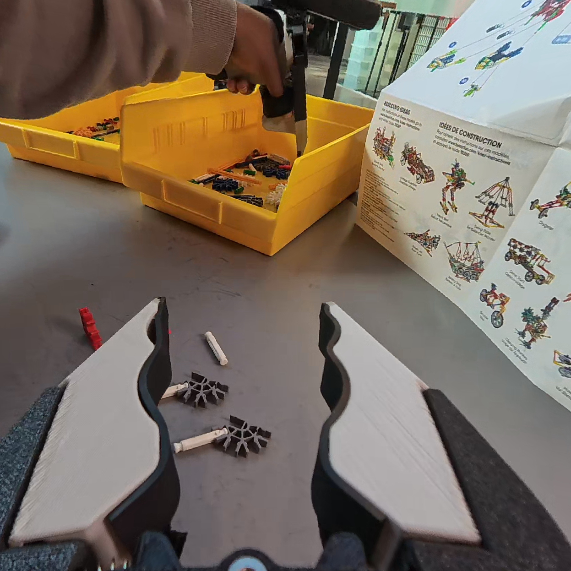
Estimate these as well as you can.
Input: Please determine whether pixel (196, 106) is closer to the camera than the loose white rod at pixel (215, 347).
Options: Yes | No
Output: No
Input: How far is the folded instruction sheet at pixel (521, 198) from where the picture was taken?
Options: 0.178 metres | 0.318 metres | 0.567 metres
Output: 0.318 metres
Input: Is pixel (394, 545) or is pixel (546, 265) the farther one from the camera?
Options: pixel (546, 265) | pixel (394, 545)
Output: pixel (546, 265)
